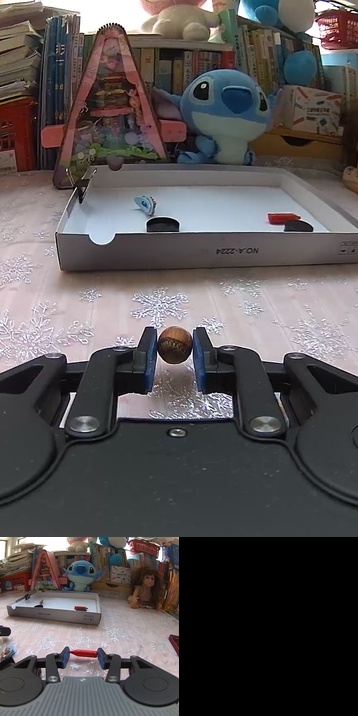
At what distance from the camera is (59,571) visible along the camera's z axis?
497mm

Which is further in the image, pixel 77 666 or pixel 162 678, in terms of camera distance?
pixel 77 666

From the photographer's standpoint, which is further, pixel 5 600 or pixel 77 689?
pixel 5 600

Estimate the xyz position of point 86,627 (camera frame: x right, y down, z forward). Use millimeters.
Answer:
(-8, 2, 263)

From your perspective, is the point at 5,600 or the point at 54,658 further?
the point at 5,600

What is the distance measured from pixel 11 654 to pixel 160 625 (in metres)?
0.45

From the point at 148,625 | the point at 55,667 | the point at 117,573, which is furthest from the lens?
the point at 117,573

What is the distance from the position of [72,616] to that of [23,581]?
0.51m

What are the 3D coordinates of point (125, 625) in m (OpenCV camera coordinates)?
(0.105, -0.002, 0.291)

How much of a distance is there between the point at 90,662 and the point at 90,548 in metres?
0.61

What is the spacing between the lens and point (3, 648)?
0.506 feet

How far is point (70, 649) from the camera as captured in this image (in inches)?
7.48

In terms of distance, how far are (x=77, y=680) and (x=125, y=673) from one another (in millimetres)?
120

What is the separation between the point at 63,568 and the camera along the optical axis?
49.0 centimetres

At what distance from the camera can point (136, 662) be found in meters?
0.08

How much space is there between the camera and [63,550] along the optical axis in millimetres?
508

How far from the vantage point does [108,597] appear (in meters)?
0.52

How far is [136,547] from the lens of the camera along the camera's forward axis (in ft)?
1.48

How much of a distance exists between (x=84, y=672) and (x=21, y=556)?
2.265ft

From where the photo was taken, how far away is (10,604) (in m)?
0.27

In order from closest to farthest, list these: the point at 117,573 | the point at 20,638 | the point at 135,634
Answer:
the point at 20,638, the point at 135,634, the point at 117,573

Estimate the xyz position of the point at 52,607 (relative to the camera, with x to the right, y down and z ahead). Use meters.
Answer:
(-0.131, -0.068, 0.347)

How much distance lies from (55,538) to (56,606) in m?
0.64
